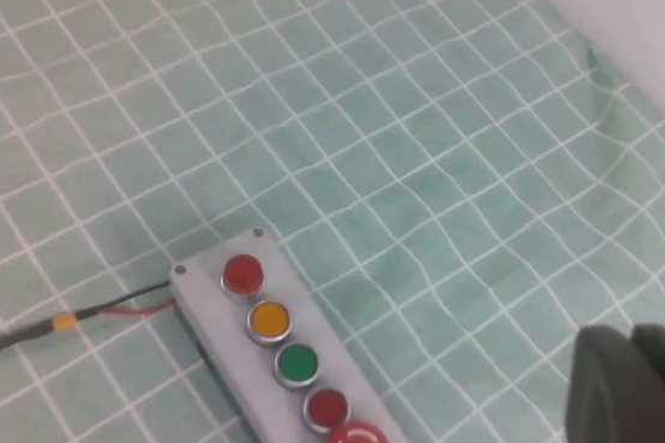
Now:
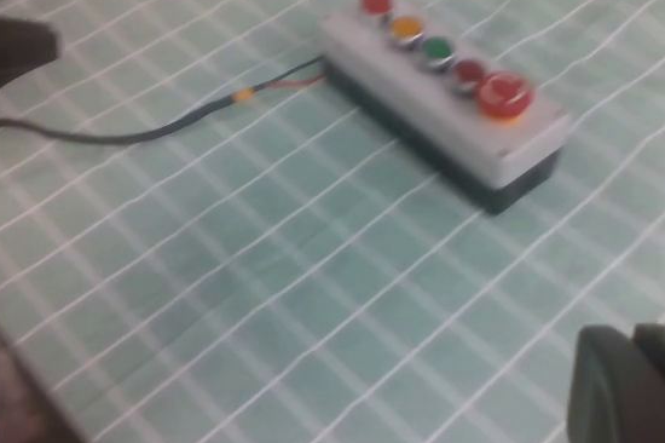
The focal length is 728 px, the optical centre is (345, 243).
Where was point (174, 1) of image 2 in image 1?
[13, 148]
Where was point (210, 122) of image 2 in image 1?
[16, 353]
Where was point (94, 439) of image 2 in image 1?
out of view
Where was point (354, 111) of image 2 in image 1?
[196, 367]
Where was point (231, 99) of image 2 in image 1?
[50, 326]
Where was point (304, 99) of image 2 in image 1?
[139, 335]
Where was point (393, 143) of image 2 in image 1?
[231, 424]
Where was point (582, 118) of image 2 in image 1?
[449, 425]
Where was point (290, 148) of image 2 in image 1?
[109, 411]
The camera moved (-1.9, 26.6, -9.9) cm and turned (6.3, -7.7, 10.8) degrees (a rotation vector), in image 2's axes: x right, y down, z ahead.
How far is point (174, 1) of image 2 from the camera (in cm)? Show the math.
In image 1: (13, 148)
Lens distortion: small
Corrected for the turn = (13, 148) rotated by (-6.3, 7.7, -10.8) degrees = (122, 282)
Disparity in y = 282 - 1 = 281 px
Pixels from centre = 282 - 243 = 39 px
Depth = (focal length × move down - pixels from centre × move ahead) / disparity = (728 × 26.6 - 39 × (-9.9)) / 281 = (19364.8 - (-386.1)) / 281 = 19750.9 / 281 = 70.3 cm
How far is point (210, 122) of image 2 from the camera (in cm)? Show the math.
In image 1: (16, 353)
Lens distortion: small
Corrected for the turn = (16, 353) rotated by (-6.3, 7.7, -10.8) degrees = (153, 479)
Disparity in y = 479 - 122 = 357 px
Pixels from centre = 479 - 243 = 236 px
Depth = (focal length × move down - pixels from centre × move ahead) / disparity = (728 × 26.6 - 236 × (-9.9)) / 357 = (19364.8 - (-2336.4)) / 357 = 21701.2 / 357 = 60.8 cm
